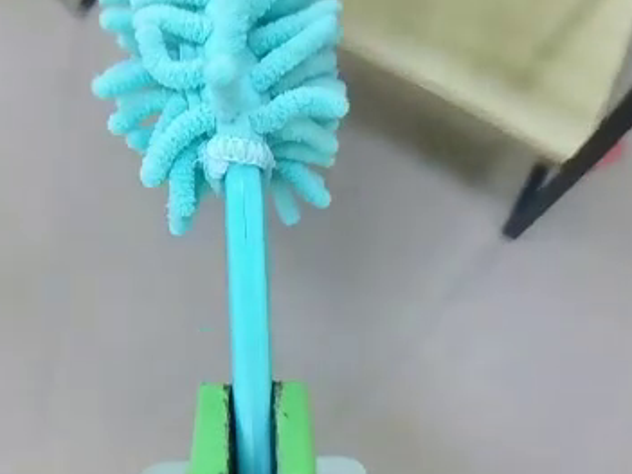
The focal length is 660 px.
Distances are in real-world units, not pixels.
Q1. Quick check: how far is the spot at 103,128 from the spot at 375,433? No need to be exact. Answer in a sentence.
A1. In the real scene, the spot at 103,128 and the spot at 375,433 are separated by 32 centimetres, point to point.

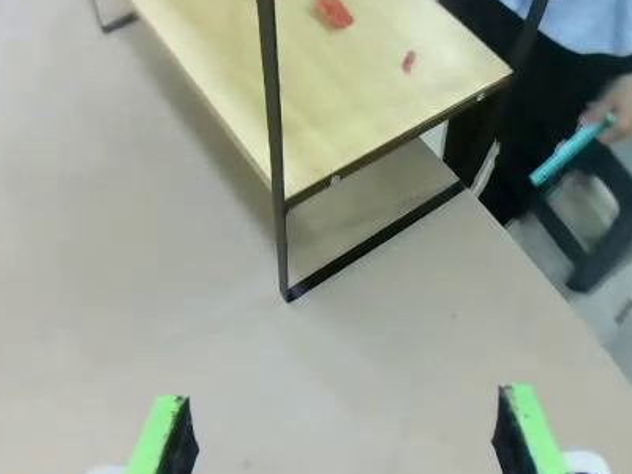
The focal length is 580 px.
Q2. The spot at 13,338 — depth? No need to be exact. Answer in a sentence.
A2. Looking through the camera, the spot at 13,338 is about 47 centimetres away.

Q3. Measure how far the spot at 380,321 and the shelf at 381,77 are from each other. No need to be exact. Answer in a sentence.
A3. A string stretched from the spot at 380,321 to the shelf at 381,77 would measure 20 centimetres.

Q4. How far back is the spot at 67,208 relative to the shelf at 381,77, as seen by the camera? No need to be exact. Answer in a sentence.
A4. In this image, the spot at 67,208 is behind the shelf at 381,77 by roughly 16 centimetres.

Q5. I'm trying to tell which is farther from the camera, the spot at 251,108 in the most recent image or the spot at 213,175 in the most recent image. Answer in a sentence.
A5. Comparing the spot at 213,175 in the most recent image and the spot at 251,108 in the most recent image, the more distant object is the spot at 213,175 in the most recent image.

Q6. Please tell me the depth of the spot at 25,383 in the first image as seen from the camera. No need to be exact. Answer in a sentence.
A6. The spot at 25,383 in the first image lies at roughly 48 centimetres from the camera.

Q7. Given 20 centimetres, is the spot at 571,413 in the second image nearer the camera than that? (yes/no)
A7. no

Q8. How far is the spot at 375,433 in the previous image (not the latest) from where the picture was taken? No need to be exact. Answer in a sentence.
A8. Looking through the camera, the spot at 375,433 in the previous image (not the latest) is about 43 centimetres away.

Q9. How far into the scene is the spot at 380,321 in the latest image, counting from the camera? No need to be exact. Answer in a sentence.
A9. In camera coordinates, the spot at 380,321 in the latest image has a depth of 46 centimetres.

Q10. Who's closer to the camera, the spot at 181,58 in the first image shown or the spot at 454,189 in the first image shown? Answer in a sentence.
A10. Of the spot at 181,58 in the first image shown and the spot at 454,189 in the first image shown, the one in front from the camera's view is the spot at 181,58 in the first image shown.

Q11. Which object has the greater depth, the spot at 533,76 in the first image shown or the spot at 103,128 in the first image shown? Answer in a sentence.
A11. Of the spot at 533,76 in the first image shown and the spot at 103,128 in the first image shown, the more distant from the viewpoint is the spot at 103,128 in the first image shown.

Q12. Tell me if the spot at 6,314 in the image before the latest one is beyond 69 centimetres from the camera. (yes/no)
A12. no

